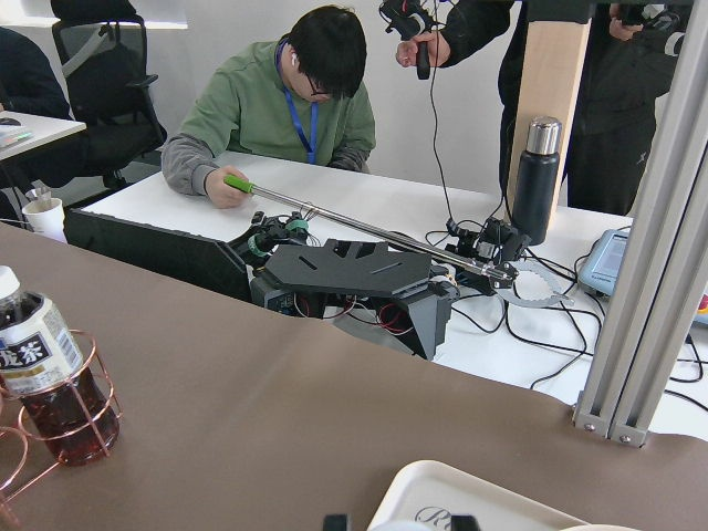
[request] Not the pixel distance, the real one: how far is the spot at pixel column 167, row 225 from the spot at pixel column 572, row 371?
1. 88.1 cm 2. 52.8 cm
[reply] 1.
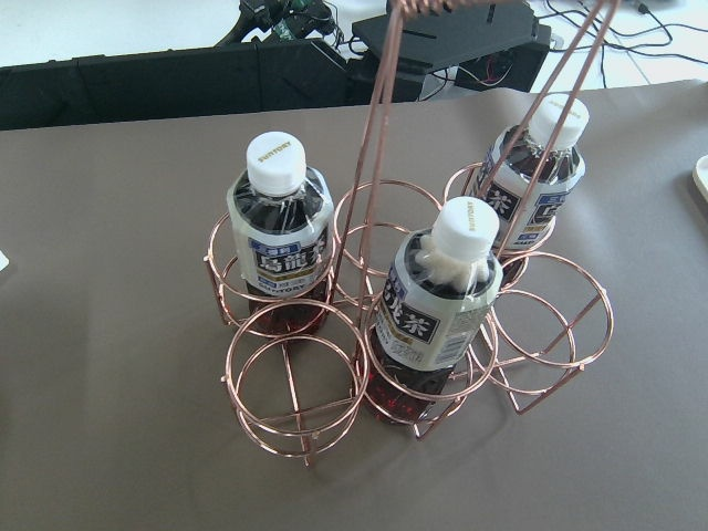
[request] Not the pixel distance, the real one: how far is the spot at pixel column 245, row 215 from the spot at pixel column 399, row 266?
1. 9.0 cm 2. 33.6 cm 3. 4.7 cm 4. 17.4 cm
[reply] 1.
